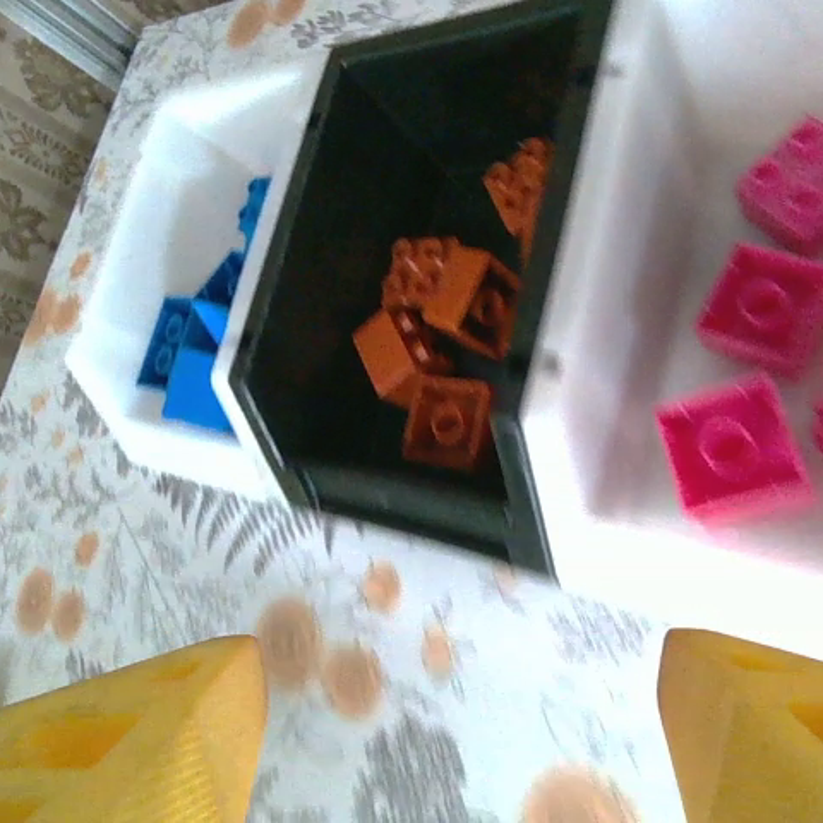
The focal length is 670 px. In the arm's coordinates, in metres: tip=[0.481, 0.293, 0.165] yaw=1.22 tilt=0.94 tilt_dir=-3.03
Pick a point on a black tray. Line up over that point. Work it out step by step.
Black tray: pixel (420, 107)
Spot straight below the gripper: (701, 663)
Offset right in the image ≈ -0.066 m
Offset up in the image ≈ 0.212 m
Image right, in the arm's axes = (cos(yaw), sin(yaw)) = (cos(1.22), sin(1.22)) = (0.344, 0.939)
Image up, in the arm's axes = (-sin(yaw), cos(yaw)) = (-0.939, 0.344)
Move = offset right × image right + offset up × image up = -0.066 × (0.344, 0.939) + 0.212 × (-0.939, 0.344) = (-0.222, 0.011) m
New position = tip + move = (0.481, 0.293) + (-0.222, 0.011) = (0.259, 0.304) m
Distance to move = √((-0.222)² + 0.011²) = 0.222 m
Lined up already (within 0.02 m)? 0.222 ≥ 0.02, so no
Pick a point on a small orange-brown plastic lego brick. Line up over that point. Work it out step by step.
Small orange-brown plastic lego brick: pixel (446, 432)
Spot straight below the gripper: (701, 663)
Offset right in the image ≈ -0.076 m
Offset up in the image ≈ 0.084 m
Image right, in the arm's axes = (cos(yaw), sin(yaw)) = (cos(1.22), sin(1.22)) = (0.344, 0.939)
Image up, in the arm's axes = (-sin(yaw), cos(yaw)) = (-0.939, 0.344)
Move = offset right × image right + offset up × image up = -0.076 × (0.344, 0.939) + 0.084 × (-0.939, 0.344) = (-0.105, -0.042) m
New position = tip + move = (0.481, 0.293) + (-0.105, -0.042) = (0.376, 0.251) m
Distance to move = √((-0.105)² + (-0.042)²) = 0.113 m
Lined up already (within 0.02 m)? 0.113 ≥ 0.02, so no
